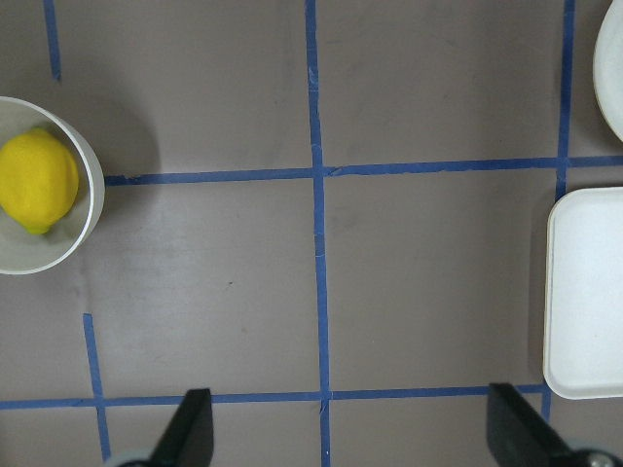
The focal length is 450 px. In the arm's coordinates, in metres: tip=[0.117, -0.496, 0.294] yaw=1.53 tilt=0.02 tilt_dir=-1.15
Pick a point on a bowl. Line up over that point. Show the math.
Bowl: pixel (26, 253)
Spot straight below the gripper: (330, 255)
Offset right in the picture ≈ -0.286 m
Offset up in the picture ≈ 0.014 m
Picture right, in the arm's axes = (cos(yaw), sin(yaw)) = (cos(1.53), sin(1.53)) = (0.041, 0.999)
Picture up, in the arm's axes = (-sin(yaw), cos(yaw)) = (-0.999, 0.041)
Move = offset right × picture right + offset up × picture up = -0.286 × (0.041, 0.999) + 0.014 × (-0.999, 0.041) = (-0.026, -0.285) m
Target = tip + move = (0.117, -0.496) + (-0.026, -0.285) = (0.091, -0.781) m
Length of the move = √((-0.026)² + (-0.285)²) = 0.286 m
Lined up before the move (within 0.02 m)? 0.286 ≥ 0.02, so no
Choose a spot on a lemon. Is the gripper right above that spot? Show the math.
Lemon: pixel (37, 165)
Spot straight below the gripper: (330, 255)
Offset right in the picture ≈ -0.252 m
Offset up in the picture ≈ 0.095 m
Picture right, in the arm's axes = (cos(yaw), sin(yaw)) = (cos(1.53), sin(1.53)) = (0.041, 0.999)
Picture up, in the arm's axes = (-sin(yaw), cos(yaw)) = (-0.999, 0.041)
Move = offset right × picture right + offset up × picture up = -0.252 × (0.041, 0.999) + 0.095 × (-0.999, 0.041) = (-0.105, -0.248) m
Target = tip + move = (0.117, -0.496) + (-0.105, -0.248) = (0.012, -0.744) m
Length of the move = √((-0.105)² + (-0.248)²) = 0.269 m
Lined up (within 0.02 m)? 0.269 ≥ 0.02, so no
